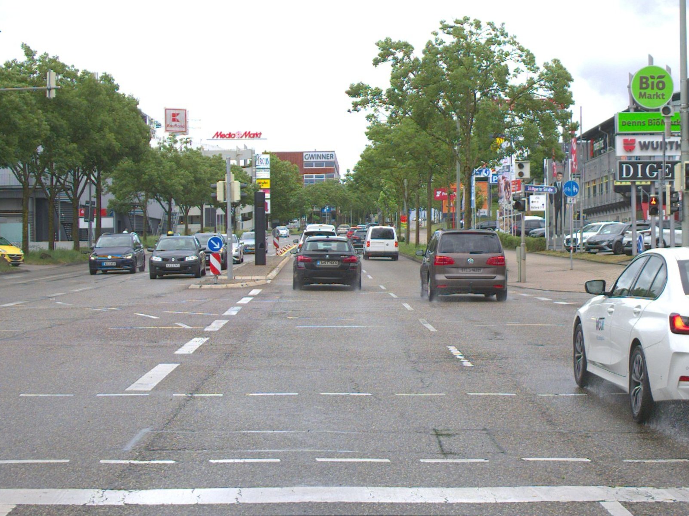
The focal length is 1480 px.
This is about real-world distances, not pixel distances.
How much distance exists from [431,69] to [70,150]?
74.1ft

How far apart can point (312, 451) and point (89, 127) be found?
6989 cm

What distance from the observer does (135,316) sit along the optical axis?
25629 mm

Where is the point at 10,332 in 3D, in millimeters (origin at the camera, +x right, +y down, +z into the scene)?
(-5030, 1113, 22280)

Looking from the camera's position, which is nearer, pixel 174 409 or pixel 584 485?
pixel 584 485

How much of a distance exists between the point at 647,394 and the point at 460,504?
169 inches

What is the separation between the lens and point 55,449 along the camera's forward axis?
10031 millimetres

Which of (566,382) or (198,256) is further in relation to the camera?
(198,256)

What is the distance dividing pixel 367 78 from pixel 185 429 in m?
51.1

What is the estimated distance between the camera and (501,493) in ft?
28.0

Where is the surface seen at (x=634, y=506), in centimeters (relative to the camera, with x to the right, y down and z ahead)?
(162, 138, 823)

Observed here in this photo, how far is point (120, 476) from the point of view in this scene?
8.92 meters

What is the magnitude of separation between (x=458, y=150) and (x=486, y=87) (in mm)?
13879

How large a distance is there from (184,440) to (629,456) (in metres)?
3.15

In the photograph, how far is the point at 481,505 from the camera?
8.25 m

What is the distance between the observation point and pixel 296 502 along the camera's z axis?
832 cm

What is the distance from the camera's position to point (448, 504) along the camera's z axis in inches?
327

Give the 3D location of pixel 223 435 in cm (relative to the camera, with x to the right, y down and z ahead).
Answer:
(-89, 130, 1085)

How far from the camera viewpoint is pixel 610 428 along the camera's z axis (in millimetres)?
11604

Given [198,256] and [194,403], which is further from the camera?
[198,256]

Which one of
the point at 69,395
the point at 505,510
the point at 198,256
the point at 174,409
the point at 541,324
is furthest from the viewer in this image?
the point at 198,256

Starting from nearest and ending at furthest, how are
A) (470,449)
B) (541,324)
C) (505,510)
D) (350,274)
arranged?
(505,510)
(470,449)
(541,324)
(350,274)

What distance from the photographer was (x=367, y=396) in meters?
13.5
